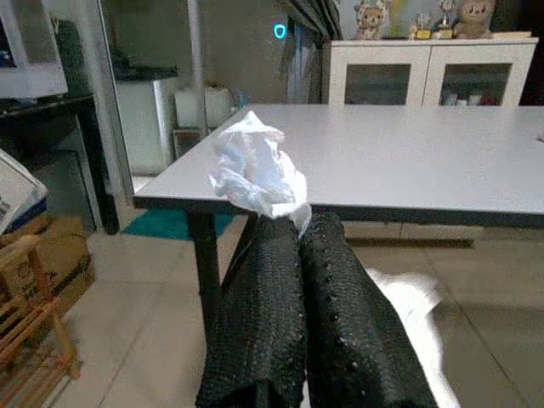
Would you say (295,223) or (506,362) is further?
(506,362)

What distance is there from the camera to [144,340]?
3.460 feet

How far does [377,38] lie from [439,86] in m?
0.347

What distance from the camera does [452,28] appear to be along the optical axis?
4.660 ft

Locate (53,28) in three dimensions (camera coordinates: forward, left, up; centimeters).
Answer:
(118.3, 74.7, 58.7)

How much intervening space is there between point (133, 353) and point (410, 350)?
3.710ft

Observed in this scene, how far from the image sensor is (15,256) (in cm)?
75.6

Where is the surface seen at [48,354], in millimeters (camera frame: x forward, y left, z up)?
(955, 618, -428)

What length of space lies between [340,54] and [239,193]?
1273 mm

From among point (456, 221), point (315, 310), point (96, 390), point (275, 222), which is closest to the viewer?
point (315, 310)

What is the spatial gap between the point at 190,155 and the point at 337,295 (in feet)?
1.774

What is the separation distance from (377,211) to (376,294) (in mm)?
338

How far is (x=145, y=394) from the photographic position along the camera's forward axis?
0.903 m

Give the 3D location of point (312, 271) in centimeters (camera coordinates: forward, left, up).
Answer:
(7.2, -0.9, -1.5)

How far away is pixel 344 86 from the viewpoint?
1.261 metres

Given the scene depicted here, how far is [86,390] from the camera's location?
0.914 metres

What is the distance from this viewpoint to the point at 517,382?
0.916 m

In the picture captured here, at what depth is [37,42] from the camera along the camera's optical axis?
112.5cm

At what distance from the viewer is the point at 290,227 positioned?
84mm

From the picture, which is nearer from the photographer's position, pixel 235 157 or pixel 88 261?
pixel 235 157

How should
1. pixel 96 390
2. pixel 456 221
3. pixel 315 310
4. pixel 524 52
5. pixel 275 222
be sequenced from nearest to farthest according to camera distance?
pixel 315 310 < pixel 275 222 < pixel 456 221 < pixel 96 390 < pixel 524 52

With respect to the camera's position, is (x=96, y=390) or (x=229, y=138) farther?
(x=96, y=390)

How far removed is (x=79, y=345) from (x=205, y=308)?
732 mm
